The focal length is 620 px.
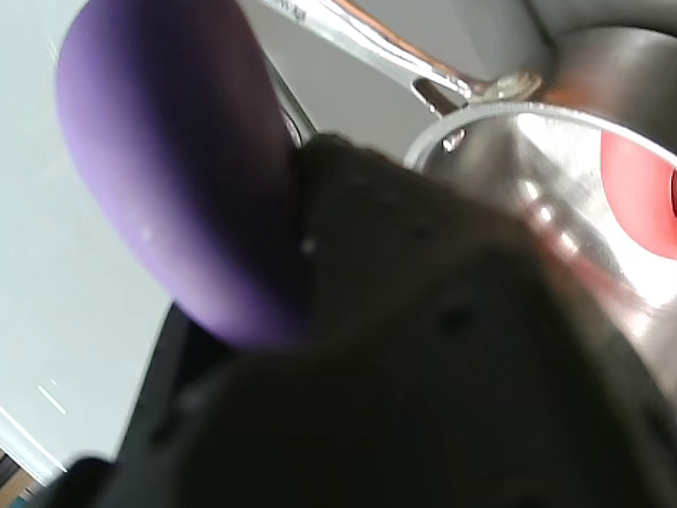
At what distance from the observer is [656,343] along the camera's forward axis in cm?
33.5

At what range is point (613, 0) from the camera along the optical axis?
252 mm

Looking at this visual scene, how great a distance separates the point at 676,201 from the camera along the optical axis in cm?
29.5

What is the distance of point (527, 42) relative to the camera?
310 millimetres

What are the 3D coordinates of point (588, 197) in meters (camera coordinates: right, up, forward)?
(0.149, 0.034, 0.346)

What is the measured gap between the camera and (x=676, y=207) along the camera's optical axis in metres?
0.30

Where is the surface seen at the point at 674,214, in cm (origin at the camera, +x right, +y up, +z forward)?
(18.2, 2.1, 29.5)

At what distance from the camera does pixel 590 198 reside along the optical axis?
345mm

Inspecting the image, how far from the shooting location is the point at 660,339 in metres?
0.34

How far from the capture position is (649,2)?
0.24m

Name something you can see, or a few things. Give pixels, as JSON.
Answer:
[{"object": "brinjal", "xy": [184, 170]}]
